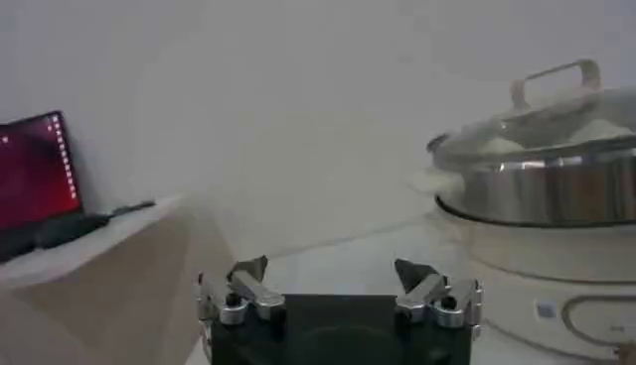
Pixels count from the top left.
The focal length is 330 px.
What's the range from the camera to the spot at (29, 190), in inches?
about 28.6 in
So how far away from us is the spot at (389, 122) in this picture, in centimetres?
about 70.3 cm
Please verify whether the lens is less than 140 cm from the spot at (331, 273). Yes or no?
yes
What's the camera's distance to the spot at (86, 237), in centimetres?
about 51.4 cm
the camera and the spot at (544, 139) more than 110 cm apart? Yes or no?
no
